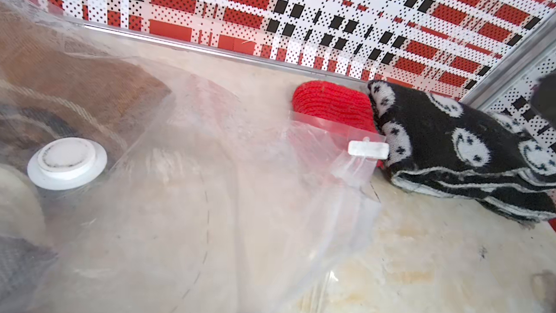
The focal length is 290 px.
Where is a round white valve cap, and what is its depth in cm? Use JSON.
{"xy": [72, 160], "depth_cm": 22.2}
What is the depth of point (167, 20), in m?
0.478
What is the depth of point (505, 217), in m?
0.466
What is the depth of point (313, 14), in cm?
50.8
